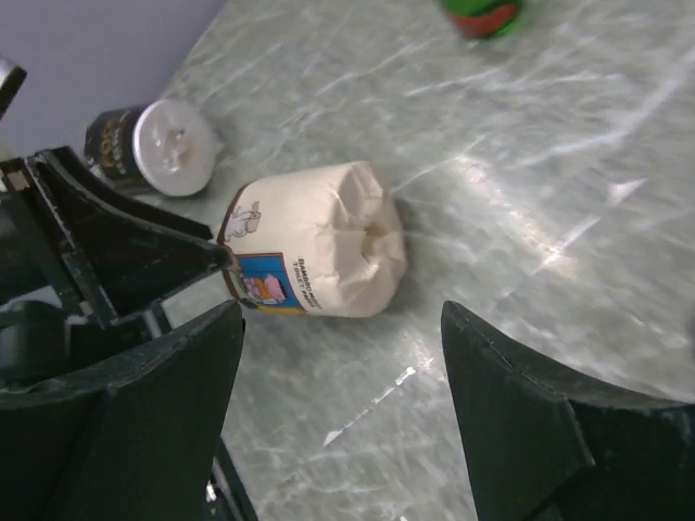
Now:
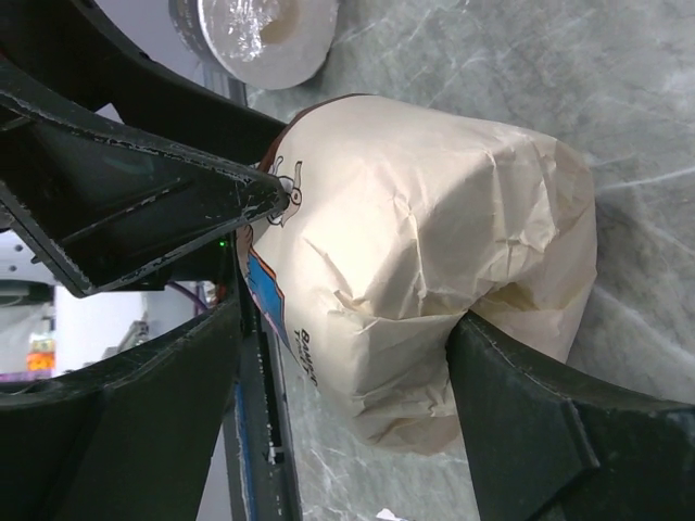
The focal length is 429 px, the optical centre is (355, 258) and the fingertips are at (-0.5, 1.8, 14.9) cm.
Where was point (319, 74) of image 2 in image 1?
[206, 187]
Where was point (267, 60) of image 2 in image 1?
[180, 175]
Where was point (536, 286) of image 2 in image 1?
[383, 221]
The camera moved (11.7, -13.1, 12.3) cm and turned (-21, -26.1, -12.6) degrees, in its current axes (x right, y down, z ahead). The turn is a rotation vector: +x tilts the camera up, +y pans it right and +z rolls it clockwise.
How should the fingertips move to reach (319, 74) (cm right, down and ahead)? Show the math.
Match in image 1: (206, 187)
Lens distortion: small
Corrected for the turn = (206, 187) rotated by (21, 26.1, 12.6) degrees = (441, -1)
Parallax in x = 441 − 319 = 122 px
Pixels from centre = 441 − 355 = 86 px
Depth = (focal length × move right − pixels from centre × move ahead) ÷ parallax = (429 × 11.7 − 86 × 12.3) ÷ 122 = (5019.3 − 1057.8) ÷ 122 = 3961.5 ÷ 122 = 32.5 cm
Right of the camera = (x − centre x) × depth ÷ focal length = (319 − 355) × 32.5 ÷ 429 = -2.7 cm
Down from the camera = (y − centre y) × depth ÷ focal length = (74 − 258) × 32.5 ÷ 429 = -13.9 cm
From the fingertips = (right, down, depth) − fingertips = (-2.7, -13.9, 32.5) − (-0.5, 1.8, 14.9) = (-2.2, -15.7, 17.6) cm
Between the fingers? no
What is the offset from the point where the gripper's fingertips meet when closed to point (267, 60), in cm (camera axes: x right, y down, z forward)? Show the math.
Match in image 1: (180, 175)
Lens distortion: small
Corrected for the turn = (180, 175) rotated by (21, 26.1, 12.6) degrees = (417, -17)
Parallax in x = 417 − 267 = 150 px
Pixels from centre = 417 − 355 = 62 px
Depth = (focal length × move right − pixels from centre × move ahead) ÷ parallax = (429 × 11.7 − 62 × 12.3) ÷ 150 = (5019.3 − 762.6) ÷ 150 = 4256.7 ÷ 150 = 28.4 cm
Right of the camera = (x − centre x) × depth ÷ focal length = (267 − 355) × 28.4 ÷ 429 = -5.8 cm
Down from the camera = (y − centre y) × depth ÷ focal length = (60 − 258) × 28.4 ÷ 429 = -13.1 cm
From the fingertips = (right, down, depth) − fingertips = (-5.8, -13.1, 28.4) − (-0.5, 1.8, 14.9) = (-5.3, -14.9, 13.5) cm
Between the fingers? no
